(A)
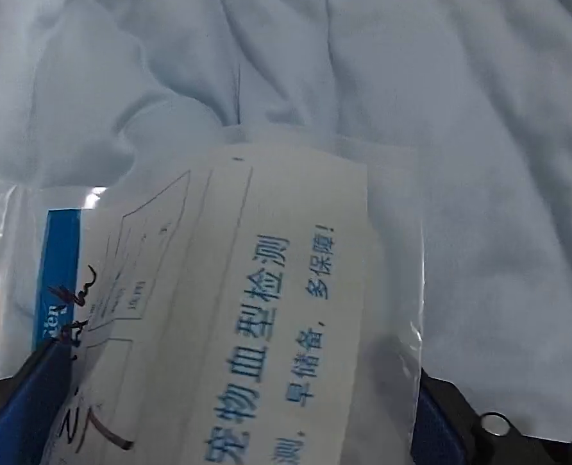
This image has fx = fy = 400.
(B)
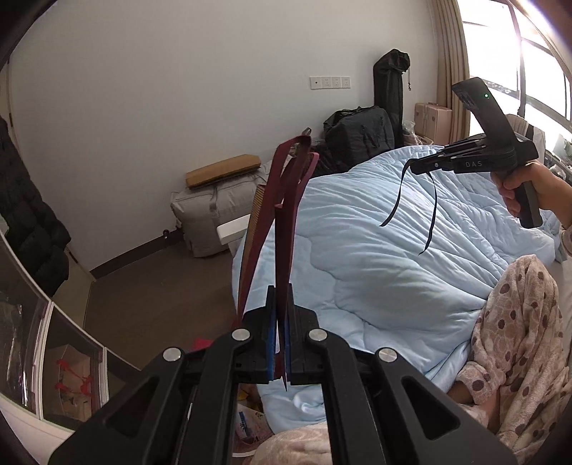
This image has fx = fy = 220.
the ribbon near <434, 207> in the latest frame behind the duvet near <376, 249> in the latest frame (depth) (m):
0.088
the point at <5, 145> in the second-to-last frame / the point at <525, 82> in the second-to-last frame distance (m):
0.166
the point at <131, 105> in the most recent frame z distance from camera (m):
0.796
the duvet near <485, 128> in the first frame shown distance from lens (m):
0.108
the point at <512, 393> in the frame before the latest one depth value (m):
0.094
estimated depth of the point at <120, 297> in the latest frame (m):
1.059
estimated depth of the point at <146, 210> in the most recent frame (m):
1.178
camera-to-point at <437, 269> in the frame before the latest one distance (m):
0.107
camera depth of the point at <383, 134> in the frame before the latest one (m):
0.116
